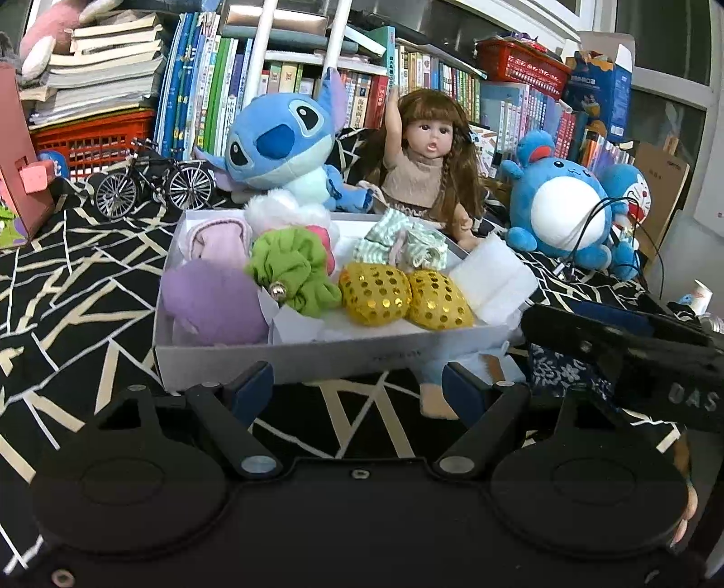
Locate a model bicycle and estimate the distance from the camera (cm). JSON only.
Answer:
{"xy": [154, 181], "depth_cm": 39.9}

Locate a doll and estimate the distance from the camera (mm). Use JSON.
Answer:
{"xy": [430, 158], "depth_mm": 462}

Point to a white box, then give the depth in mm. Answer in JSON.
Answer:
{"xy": [317, 355], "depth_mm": 197}

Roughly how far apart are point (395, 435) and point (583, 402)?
13.0cm

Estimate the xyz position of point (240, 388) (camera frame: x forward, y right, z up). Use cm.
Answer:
(10.2, -3.9, -3.3)

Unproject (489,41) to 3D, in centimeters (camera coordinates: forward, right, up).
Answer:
(57.2, 29.2, 55.1)

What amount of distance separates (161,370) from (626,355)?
22.4cm

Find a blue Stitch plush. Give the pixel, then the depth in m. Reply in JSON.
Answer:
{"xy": [281, 145], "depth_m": 0.370}

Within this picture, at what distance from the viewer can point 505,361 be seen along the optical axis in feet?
0.809

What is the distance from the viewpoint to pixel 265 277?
0.821ft

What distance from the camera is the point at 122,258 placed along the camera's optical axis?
0.282m

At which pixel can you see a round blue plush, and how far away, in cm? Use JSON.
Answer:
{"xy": [561, 213], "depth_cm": 48.5}

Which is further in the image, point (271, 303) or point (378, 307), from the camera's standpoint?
point (378, 307)

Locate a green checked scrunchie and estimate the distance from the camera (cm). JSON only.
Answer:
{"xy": [401, 247], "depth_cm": 31.2}

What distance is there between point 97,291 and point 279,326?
0.181 meters

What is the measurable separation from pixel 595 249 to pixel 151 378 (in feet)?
2.145

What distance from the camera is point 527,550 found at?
0.034m

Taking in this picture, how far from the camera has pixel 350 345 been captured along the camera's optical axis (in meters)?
0.202

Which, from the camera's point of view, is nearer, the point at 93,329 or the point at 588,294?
the point at 93,329

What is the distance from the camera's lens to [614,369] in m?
0.101

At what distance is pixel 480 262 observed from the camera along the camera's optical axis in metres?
0.290

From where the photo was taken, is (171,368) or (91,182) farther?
(91,182)

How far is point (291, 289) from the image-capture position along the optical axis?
24.5cm
